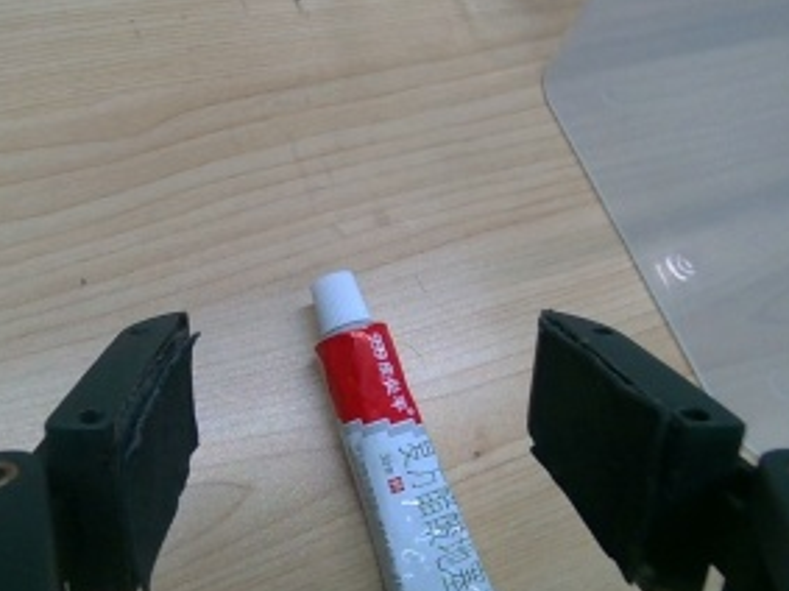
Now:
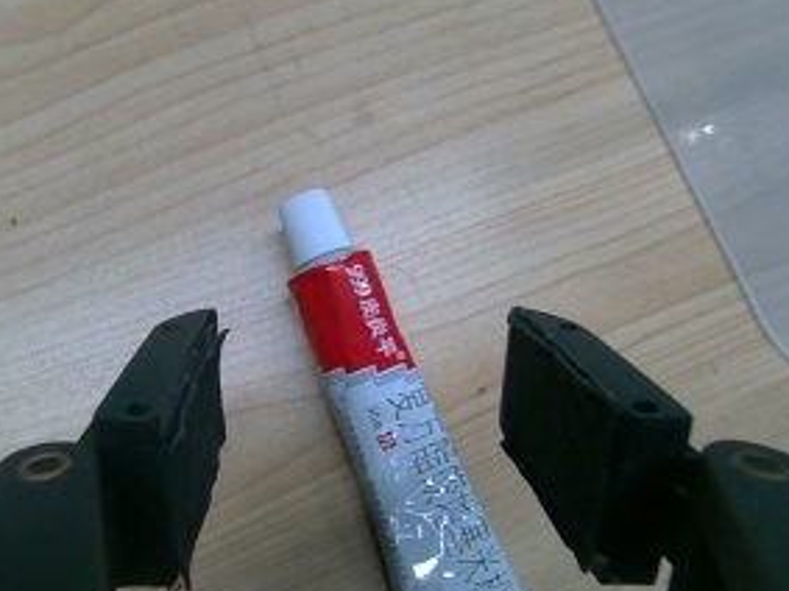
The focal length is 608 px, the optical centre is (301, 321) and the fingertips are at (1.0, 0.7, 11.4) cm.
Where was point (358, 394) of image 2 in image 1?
[373, 442]
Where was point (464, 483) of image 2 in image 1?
[462, 529]
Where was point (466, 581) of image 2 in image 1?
out of view
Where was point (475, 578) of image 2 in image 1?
out of view
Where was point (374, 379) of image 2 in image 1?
[388, 430]
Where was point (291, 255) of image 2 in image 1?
[319, 324]
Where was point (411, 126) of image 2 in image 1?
[421, 230]
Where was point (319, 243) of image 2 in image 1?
[343, 315]
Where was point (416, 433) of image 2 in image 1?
[422, 480]
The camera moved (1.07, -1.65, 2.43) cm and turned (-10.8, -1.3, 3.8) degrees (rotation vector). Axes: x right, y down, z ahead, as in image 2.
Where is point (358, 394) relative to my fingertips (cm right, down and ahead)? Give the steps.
Match in image 1: (373, 442)
Lens distortion: small
With the camera's turn undone = (373, 442) rotated by (10.8, 1.3, -3.8) degrees = (390, 321)
Shift in y = 321 - 394 = -73 px
Pixels from centre = 321 - 321 = 0 px
Depth = (focal length * move down - pixels from centre * move ahead) / shift = (608 * (-1.65) - 0 * 2.43) / (-73) = (-1003.2 - 0) / (-73) = -1003.2 / (-73) = 13.7 cm
Right of the camera = (x - centre x) * depth / focal length = (358 - 301) * 13.7 / 608 = 1.3 cm
Down from the camera = (y - centre y) * depth / focal length = (394 - 321) * 13.7 / 608 = 1.6 cm
Offset = (right, down, depth) - fingertips = (1.3, 1.6, 13.7) - (1.0, 0.7, 11.4) = (0.3, 0.9, 2.3) cm
Between the fingers? no
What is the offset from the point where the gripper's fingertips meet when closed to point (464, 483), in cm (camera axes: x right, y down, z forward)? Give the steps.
Match in image 1: (462, 529)
Lens distortion: small
With the camera's turn undone = (462, 529) rotated by (10.8, 1.3, -3.8) degrees = (479, 397)
Shift in y = 397 - 483 = -86 px
Pixels from centre = 397 - 321 = 76 px
Depth = (focal length * move down - pixels from centre * move ahead) / shift = (608 * (-1.65) - 76 * 2.43) / (-86) = (-1003.2 - 184.68) / (-86) = -1187.88 / (-86) = 13.8 cm
Right of the camera = (x - centre x) * depth / focal length = (464 - 301) * 13.8 / 608 = 3.7 cm
Down from the camera = (y - centre y) * depth / focal length = (483 - 321) * 13.8 / 608 = 3.7 cm
Offset = (right, down, depth) - fingertips = (3.7, 3.7, 13.8) - (1.0, 0.7, 11.4) = (2.7, 3.0, 2.4) cm
Between the fingers? no
